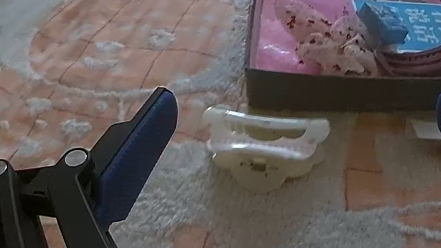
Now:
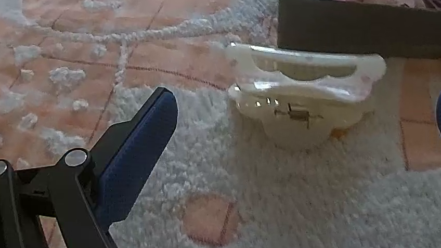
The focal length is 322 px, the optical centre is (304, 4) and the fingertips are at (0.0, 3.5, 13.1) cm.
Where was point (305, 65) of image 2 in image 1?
[265, 128]
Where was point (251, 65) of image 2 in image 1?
[222, 128]
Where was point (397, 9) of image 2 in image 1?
[344, 78]
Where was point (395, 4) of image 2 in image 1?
[342, 74]
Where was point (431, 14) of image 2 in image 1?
[377, 81]
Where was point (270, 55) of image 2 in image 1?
[238, 120]
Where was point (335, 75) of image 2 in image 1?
[288, 136]
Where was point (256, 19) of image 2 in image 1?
[231, 79]
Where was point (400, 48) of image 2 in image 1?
[352, 105]
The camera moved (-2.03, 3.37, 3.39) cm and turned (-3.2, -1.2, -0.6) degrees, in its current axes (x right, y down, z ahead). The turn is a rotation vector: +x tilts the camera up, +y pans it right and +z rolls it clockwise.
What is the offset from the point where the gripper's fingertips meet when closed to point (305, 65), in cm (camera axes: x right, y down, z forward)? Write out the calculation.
In image 1: (265, 128)
Lens distortion: too large to triangulate
Depth ≈ 14.4 cm
Right of the camera = (x - centre x) × depth / focal length = (305 - 304) × 14.4 / 322 = 0.0 cm
Down from the camera = (y - centre y) × depth / focal length = (65 - 4) × 14.4 / 322 = 2.7 cm
From the fingertips = (right, down, depth) - fingertips = (0.0, 2.7, 14.4) - (0.0, 3.5, 13.1) = (0.0, -0.8, 1.3) cm
Would the fingertips close on that exact spot? maybe
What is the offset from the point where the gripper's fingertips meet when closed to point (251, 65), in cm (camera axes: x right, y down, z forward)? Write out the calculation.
In image 1: (222, 128)
Lens distortion: too large to triangulate
Depth ≈ 14.2 cm
Right of the camera = (x - centre x) × depth / focal length = (251 - 304) × 14.2 / 322 = -2.3 cm
Down from the camera = (y - centre y) × depth / focal length = (65 - 4) × 14.2 / 322 = 2.7 cm
From the fingertips = (right, down, depth) - fingertips = (-2.3, 2.7, 14.2) - (0.0, 3.5, 13.1) = (-2.3, -0.8, 1.1) cm
Would the fingertips close on that exact spot? maybe
